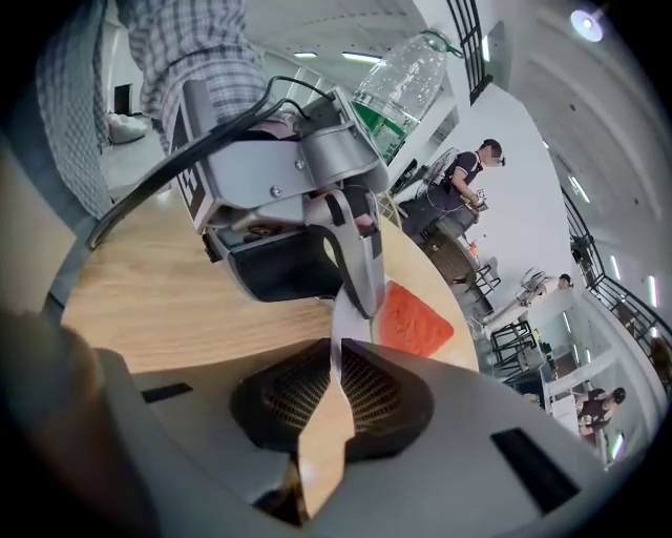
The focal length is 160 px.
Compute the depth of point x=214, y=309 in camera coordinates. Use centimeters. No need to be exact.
That's 11cm.
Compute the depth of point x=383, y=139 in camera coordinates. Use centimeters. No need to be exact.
That's 15cm.
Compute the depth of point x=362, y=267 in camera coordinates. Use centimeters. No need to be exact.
That's 12cm.
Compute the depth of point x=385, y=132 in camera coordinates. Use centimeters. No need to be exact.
That's 14cm.
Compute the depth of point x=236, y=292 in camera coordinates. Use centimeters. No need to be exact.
That's 12cm.
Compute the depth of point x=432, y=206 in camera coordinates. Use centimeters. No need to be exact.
That's 130cm.
